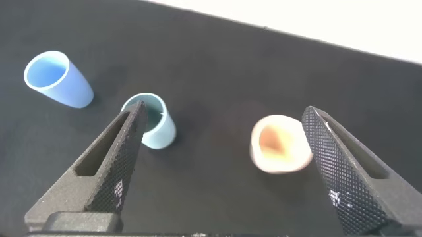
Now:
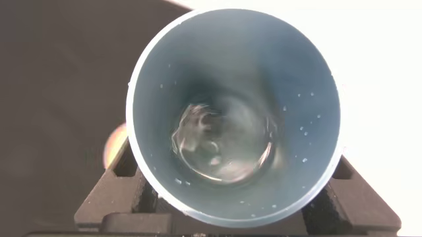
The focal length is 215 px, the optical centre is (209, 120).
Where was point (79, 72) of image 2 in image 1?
[215, 87]
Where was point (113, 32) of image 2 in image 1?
[237, 58]
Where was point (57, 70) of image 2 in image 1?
[201, 86]
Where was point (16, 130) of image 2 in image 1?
[177, 125]
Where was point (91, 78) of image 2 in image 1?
[223, 91]
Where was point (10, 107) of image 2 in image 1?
[174, 110]
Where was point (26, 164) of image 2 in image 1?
[183, 149]
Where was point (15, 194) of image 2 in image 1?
[177, 168]
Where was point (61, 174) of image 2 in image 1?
[205, 158]
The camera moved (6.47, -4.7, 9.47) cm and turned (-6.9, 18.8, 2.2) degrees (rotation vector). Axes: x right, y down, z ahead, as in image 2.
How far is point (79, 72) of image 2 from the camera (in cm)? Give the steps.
In image 1: (215, 87)
Lens distortion: small
With the camera's turn undone = (215, 87) rotated by (6.9, -18.8, -2.2) degrees = (140, 59)
Disparity in x = 140 - 79 = 61 px
Pixels from centre = 140 - 209 = -69 px
Depth = (focal length * move right - pixels from centre * move ahead) / disparity = (215 * 6.47 - (-69) * 9.47) / 61 = (1391.05 - (-653.43)) / 61 = 2044.48 / 61 = 33.5 cm
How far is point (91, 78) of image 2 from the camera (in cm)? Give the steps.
In image 1: (223, 91)
Lens distortion: small
With the camera's turn undone = (223, 91) rotated by (6.9, -18.8, -2.2) degrees = (149, 63)
Disparity in x = 149 - 91 = 58 px
Pixels from centre = 149 - 209 = -60 px
Depth = (focal length * move right - pixels from centre * move ahead) / disparity = (215 * 6.47 - (-60) * 9.47) / 58 = (1391.05 - (-568.2)) / 58 = 1959.25 / 58 = 33.8 cm
